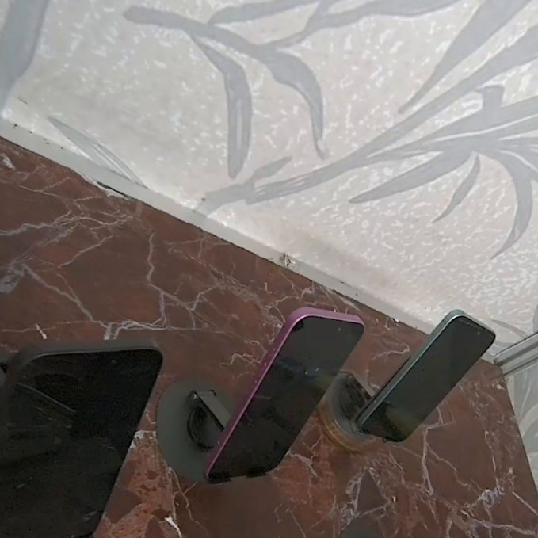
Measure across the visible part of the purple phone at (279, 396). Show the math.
Actual size ≈ 14.7 cm
Edges: (228, 477), (334, 312)
Apparent size = sqrt((334 - 228)^2 + (477 - 312)^2) = 196 px
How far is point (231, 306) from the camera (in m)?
0.532
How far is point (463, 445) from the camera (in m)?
0.723
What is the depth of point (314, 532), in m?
0.483
